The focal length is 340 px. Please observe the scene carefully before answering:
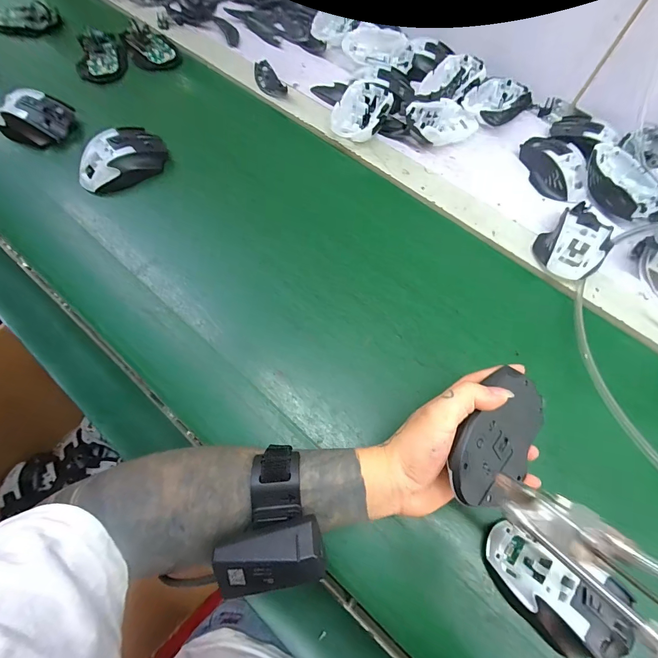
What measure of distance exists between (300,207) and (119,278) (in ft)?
0.788

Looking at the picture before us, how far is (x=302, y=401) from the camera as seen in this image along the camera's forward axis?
1.160 feet

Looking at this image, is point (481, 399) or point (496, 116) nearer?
point (481, 399)

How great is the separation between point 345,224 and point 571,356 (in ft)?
1.012

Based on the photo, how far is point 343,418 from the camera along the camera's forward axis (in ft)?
1.146

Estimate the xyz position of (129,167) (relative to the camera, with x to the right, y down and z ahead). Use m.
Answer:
(-0.263, -0.212, 0.451)

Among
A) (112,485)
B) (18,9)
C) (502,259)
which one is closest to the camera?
(112,485)

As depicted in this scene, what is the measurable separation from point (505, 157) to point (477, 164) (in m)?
0.046

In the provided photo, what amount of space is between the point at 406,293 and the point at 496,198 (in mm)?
212

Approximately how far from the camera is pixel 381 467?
258 mm

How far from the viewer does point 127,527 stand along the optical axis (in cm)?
22.9

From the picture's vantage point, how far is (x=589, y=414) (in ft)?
1.216

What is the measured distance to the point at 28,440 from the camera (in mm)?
744

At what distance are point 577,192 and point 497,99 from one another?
199 mm

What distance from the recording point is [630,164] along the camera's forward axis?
18.21 inches

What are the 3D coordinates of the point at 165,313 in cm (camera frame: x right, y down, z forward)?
(-18.3, -1.7, 38.3)

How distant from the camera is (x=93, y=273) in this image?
41.1 centimetres

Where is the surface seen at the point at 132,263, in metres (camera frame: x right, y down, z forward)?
(-0.236, -0.079, 0.412)

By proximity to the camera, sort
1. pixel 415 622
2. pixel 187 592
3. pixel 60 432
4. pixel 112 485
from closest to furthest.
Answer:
pixel 112 485 → pixel 415 622 → pixel 187 592 → pixel 60 432

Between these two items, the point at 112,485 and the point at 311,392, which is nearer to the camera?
the point at 112,485

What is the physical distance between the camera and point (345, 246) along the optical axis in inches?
17.23

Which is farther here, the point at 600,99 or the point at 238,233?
the point at 600,99

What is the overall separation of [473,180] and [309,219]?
0.244m
